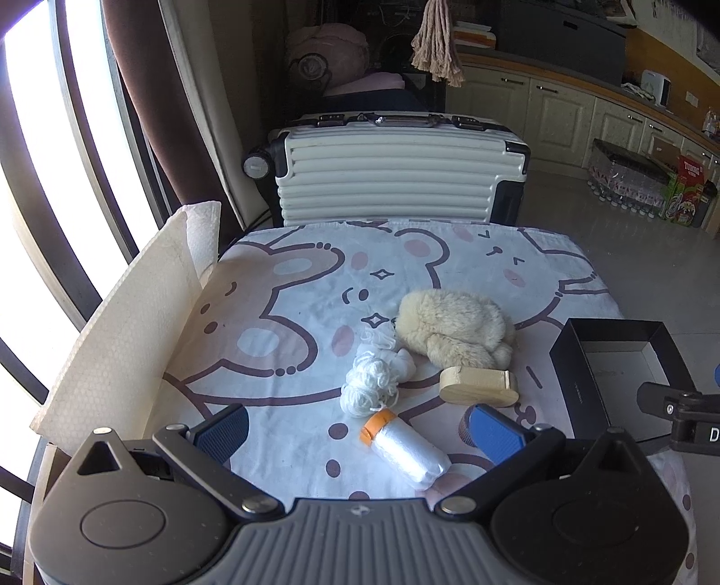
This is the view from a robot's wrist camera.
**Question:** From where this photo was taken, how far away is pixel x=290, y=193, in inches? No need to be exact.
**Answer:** The estimated depth of pixel x=290, y=193 from the camera is 23 in.

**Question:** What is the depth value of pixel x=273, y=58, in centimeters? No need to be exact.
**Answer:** In camera coordinates, pixel x=273, y=58 has a depth of 63 cm.

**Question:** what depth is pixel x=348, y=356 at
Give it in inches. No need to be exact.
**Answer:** From the lens, pixel x=348, y=356 is about 17 in away.

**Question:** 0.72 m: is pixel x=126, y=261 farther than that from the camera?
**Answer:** no

